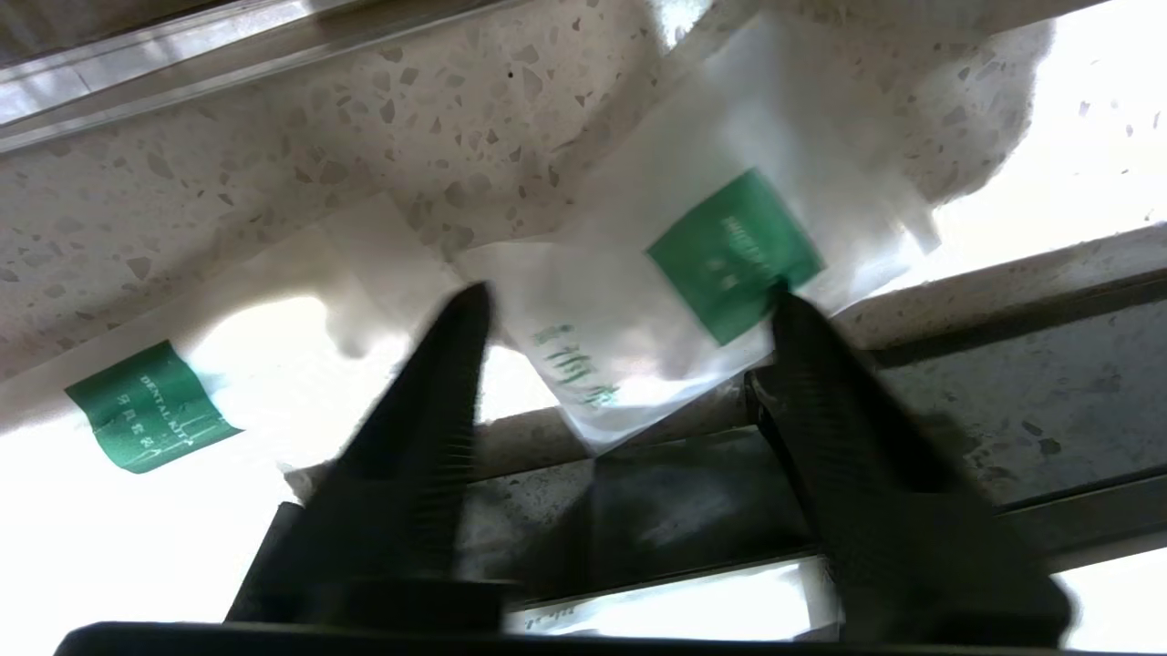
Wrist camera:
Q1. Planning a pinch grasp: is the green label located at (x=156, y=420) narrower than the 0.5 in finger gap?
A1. No.

